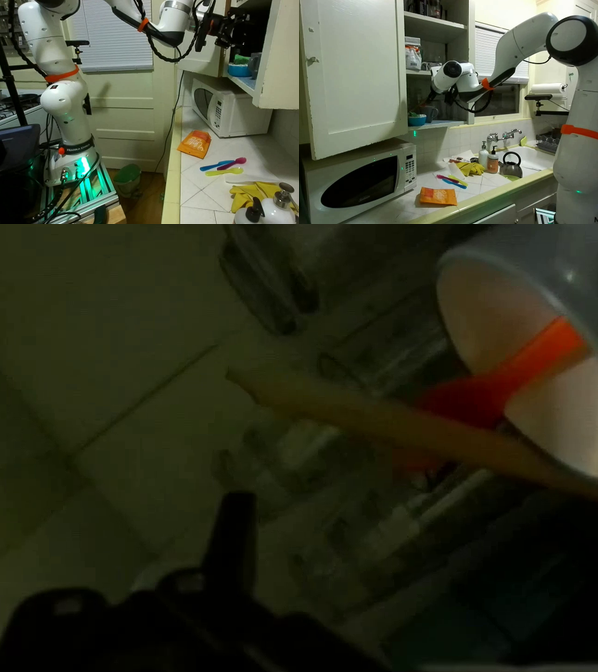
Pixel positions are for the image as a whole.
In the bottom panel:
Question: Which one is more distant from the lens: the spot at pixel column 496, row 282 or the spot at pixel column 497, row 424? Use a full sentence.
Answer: Comparing the spot at pixel column 496, row 282 with the spot at pixel column 497, row 424, the object at greater depth is the spot at pixel column 497, row 424.

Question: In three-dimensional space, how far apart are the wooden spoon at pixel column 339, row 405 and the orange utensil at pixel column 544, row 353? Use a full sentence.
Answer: The distance of the wooden spoon at pixel column 339, row 405 from the orange utensil at pixel column 544, row 353 is about 8.1 centimeters.

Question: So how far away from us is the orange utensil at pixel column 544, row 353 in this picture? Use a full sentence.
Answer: The z-distance from the camera to the orange utensil at pixel column 544, row 353 is 25.8 centimeters.

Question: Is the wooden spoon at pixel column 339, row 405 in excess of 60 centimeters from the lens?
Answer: Nope.

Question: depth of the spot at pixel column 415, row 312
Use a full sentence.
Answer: From the viewpoint of this photo, the spot at pixel column 415, row 312 is 33.4 centimeters away.

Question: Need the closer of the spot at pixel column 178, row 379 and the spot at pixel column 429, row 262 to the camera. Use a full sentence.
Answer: Depth-wise, of the spot at pixel column 178, row 379 and the spot at pixel column 429, row 262, the nearer is the spot at pixel column 429, row 262.

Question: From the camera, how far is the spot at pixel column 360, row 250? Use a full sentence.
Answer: The spot at pixel column 360, row 250 lies at roughly 30.0 centimeters from the camera.

